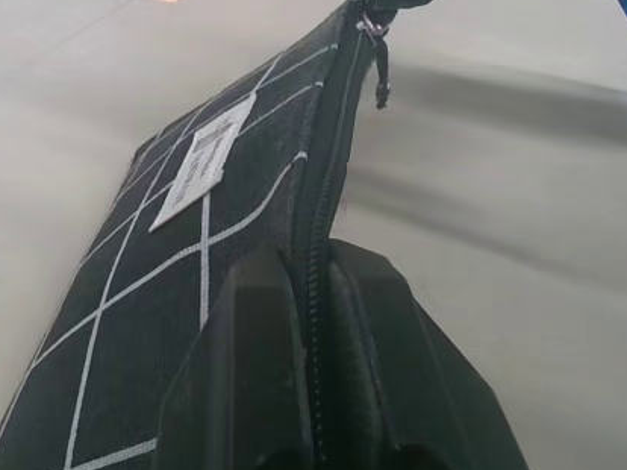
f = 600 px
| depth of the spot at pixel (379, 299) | 7 cm |
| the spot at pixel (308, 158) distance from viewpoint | 13 cm |
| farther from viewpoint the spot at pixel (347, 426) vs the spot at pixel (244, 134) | the spot at pixel (244, 134) |
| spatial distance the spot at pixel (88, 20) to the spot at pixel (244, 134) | 34 cm |
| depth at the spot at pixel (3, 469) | 14 cm |
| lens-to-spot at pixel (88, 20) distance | 44 cm |
